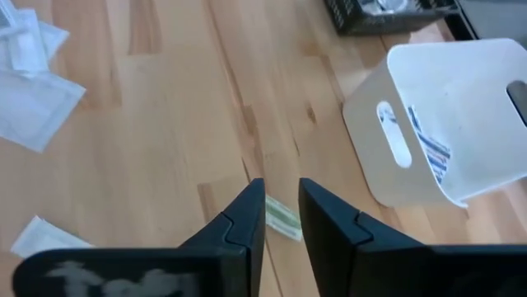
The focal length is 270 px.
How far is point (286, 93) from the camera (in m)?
0.275
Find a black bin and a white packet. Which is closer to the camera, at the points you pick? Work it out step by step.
Black bin: pixel (356, 21), depth ≈ 28.7 cm
White packet: pixel (39, 99), depth ≈ 20.7 cm
Depths: 20.7 < 28.7
Closer: white packet
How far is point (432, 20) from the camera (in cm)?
32.5
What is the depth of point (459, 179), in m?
0.292
